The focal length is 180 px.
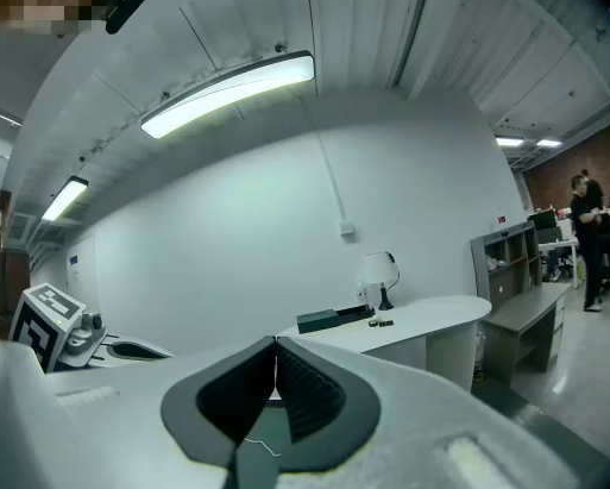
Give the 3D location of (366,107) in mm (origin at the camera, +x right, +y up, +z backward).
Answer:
(575, 1199, -1361)

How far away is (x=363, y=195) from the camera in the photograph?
1.291m

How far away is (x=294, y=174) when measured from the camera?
1.339 m

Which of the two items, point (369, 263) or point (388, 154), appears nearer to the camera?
point (369, 263)

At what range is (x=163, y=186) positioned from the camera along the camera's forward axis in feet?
4.647

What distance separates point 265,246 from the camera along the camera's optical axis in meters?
1.299

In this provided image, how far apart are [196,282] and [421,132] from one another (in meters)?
2.309

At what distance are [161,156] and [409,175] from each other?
2383mm

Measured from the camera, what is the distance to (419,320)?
0.801 m

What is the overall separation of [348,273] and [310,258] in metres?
0.286

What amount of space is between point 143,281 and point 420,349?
2.465 m

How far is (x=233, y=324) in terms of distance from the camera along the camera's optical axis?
1.250 meters

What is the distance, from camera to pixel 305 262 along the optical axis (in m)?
1.273

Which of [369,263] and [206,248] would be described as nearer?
[369,263]

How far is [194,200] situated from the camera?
1.373 m

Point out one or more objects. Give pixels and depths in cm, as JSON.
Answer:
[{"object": "box", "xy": [324, 319], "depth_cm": 99.4}]

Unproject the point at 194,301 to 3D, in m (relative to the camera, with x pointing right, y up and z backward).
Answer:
(-0.921, -0.483, -1.288)
